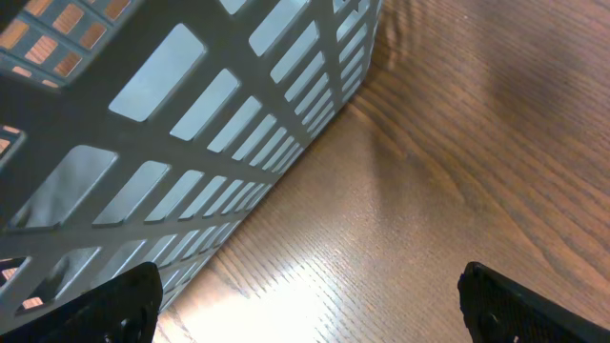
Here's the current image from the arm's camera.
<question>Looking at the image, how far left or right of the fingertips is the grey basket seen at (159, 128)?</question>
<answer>4 centimeters to the left</answer>
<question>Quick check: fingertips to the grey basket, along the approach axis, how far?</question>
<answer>1 centimeter</answer>
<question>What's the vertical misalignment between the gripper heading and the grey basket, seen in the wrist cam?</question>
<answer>5 centimeters up</answer>
